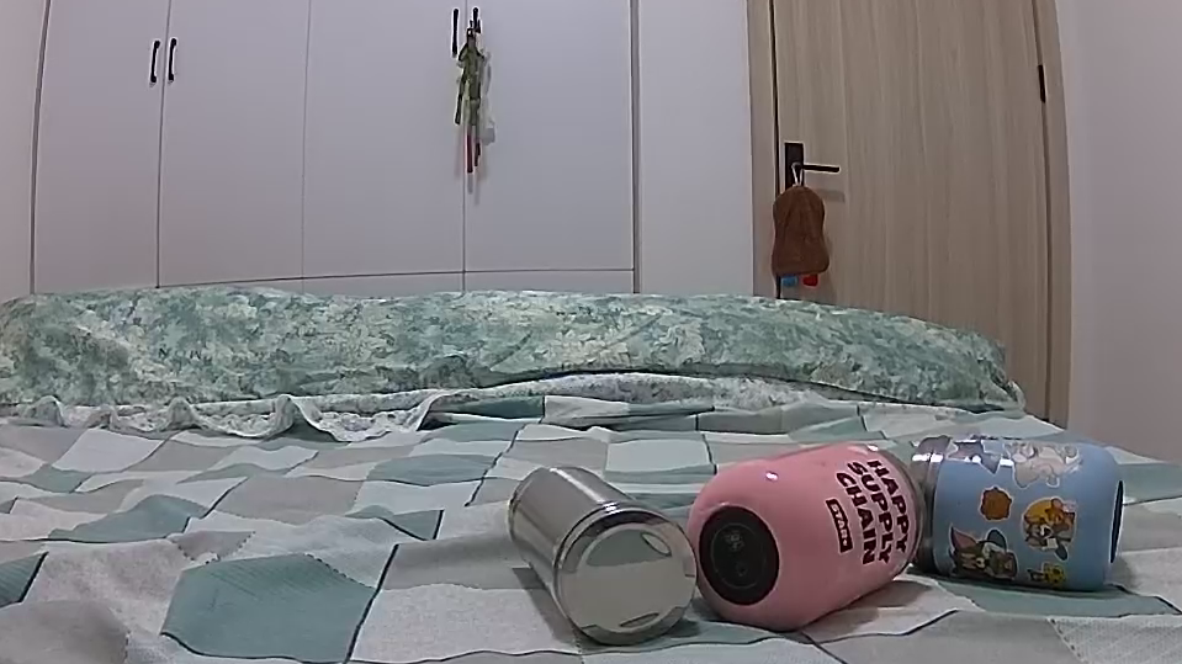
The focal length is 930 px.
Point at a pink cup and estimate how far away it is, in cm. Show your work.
Position in the image: (796, 536)
Edge pixels: (789, 454), (827, 614)
Apparent span = √((827 - 789)² + (614 - 454)²) = 164 px
True span ≈ 7.5 cm
Depth = focal length · true span / apparent span = 930 · 7.5 / 164 = 42.5 cm
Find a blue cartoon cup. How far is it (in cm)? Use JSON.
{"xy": [1016, 514], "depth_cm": 43.9}
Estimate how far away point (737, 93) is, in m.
2.206
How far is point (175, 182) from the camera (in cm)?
219.6
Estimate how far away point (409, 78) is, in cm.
217.7
